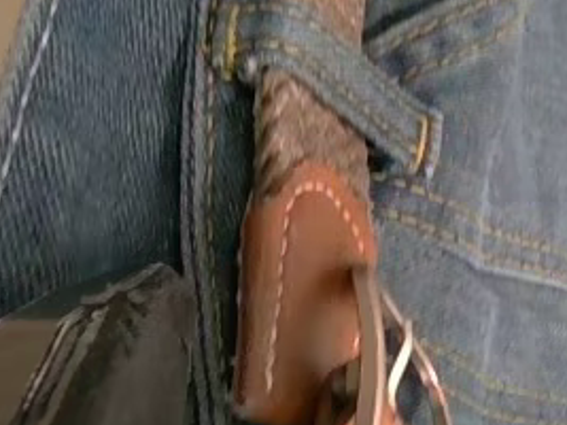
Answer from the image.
### which one closer to camera, point (410, 192) or point (347, 71)? Answer in a sentence.
In this photo, of point (410, 192) and point (347, 71), the one closer to the camera is point (347, 71).

### Could you estimate how far point (449, 383) is from the camera? Answer in a sentence.
By my estimate, point (449, 383) is 6.5 inches from the camera.

### Say how far point (328, 251) is from point (347, 71). Answer in a sentence.
Taking depth into account, point (328, 251) and point (347, 71) are 1.2 inches apart.

### Work out how far point (338, 360) is from the camera's viewpoint. Answer in a sentence.
Point (338, 360) is at a depth of 4.9 inches.

### Tell me the distance from the viewpoint to point (328, 251). Answer in a sentence.
From the viewpoint of this photo, point (328, 251) is 5.0 inches away.

### Report the point-to-point distance between point (449, 383) and point (338, 360). Answer in a sentence.
The straight-line distance between point (449, 383) and point (338, 360) is 2.0 inches.

### What's the spatial distance between point (410, 192) and point (88, 151)? Answer in a sentence.
Taking depth into account, point (410, 192) and point (88, 151) are 2.6 inches apart.

